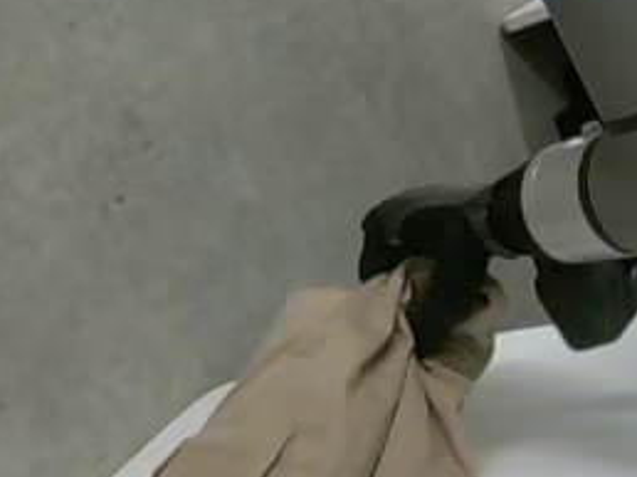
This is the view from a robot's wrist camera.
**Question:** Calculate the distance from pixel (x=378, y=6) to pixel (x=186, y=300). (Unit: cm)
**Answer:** 61.4

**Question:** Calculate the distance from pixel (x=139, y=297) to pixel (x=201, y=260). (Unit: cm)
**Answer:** 9.7

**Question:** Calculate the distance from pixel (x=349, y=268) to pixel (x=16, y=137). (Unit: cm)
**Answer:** 48.9

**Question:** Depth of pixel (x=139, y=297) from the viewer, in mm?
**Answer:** 935

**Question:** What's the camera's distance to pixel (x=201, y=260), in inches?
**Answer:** 39.8

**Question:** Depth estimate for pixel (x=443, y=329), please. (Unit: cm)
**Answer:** 59.8

